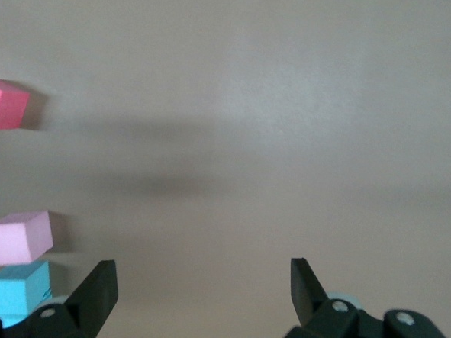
To line the gripper up with the blue block at [17, 288], it needs to move 29.6 cm to the left.
To center on the pink block at [19, 238], the arm must translate left.
The approach depth from the fingertips to the blue block at [17, 288] is about 26.0 cm.
